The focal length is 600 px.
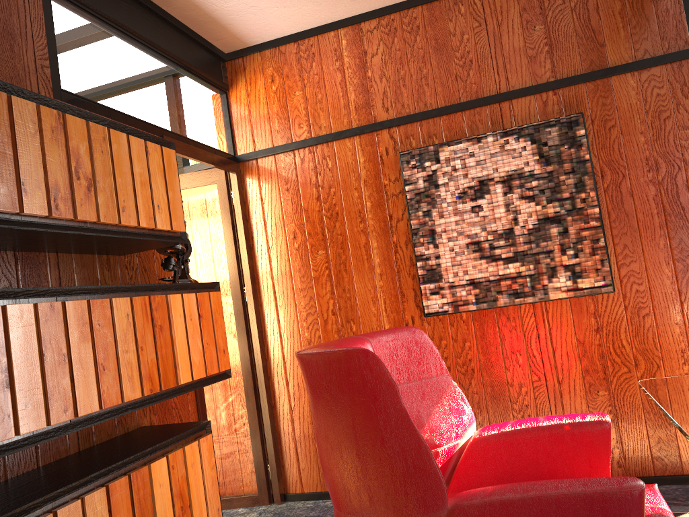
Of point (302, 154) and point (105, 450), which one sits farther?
point (302, 154)

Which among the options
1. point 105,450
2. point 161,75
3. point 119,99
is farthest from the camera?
point 161,75

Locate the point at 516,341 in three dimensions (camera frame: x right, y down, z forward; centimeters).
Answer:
(86, 41, 297)

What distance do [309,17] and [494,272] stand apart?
1.67 meters

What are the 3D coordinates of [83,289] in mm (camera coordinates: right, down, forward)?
(-744, 87, 1702)

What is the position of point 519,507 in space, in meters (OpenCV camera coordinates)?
(0.32, 0.46, 1.10)

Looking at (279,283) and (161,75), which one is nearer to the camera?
(161,75)

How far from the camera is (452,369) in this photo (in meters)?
3.07

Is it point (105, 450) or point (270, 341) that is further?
point (270, 341)

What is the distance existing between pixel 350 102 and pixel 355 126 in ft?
0.44

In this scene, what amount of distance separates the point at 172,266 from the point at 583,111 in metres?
2.06

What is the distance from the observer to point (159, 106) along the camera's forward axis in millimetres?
2809

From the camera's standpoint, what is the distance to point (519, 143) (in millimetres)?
2926

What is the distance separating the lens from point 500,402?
9.82ft

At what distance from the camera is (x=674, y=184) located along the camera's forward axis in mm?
2776

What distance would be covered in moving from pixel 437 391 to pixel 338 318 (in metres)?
1.60

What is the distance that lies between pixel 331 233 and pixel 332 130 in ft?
1.86

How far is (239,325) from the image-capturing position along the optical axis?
336 centimetres

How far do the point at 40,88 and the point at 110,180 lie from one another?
1.72 feet

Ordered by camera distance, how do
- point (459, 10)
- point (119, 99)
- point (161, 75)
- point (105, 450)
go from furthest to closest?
point (459, 10) > point (161, 75) > point (119, 99) > point (105, 450)

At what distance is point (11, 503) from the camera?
144 centimetres

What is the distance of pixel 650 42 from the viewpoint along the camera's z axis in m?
2.82

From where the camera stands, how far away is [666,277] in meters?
2.78
